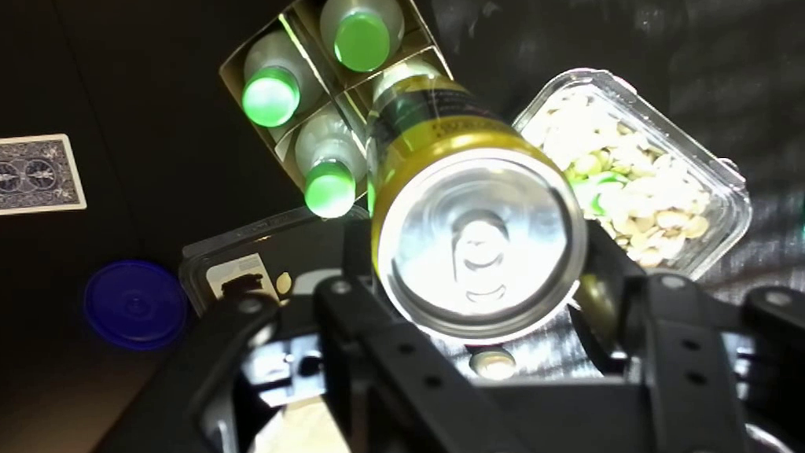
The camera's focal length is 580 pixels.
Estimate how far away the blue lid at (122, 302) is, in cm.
50.1
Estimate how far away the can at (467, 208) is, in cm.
15.1
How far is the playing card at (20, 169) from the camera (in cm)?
50.3
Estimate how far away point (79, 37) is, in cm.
43.0
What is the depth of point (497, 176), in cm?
15.1
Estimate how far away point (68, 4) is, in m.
0.422
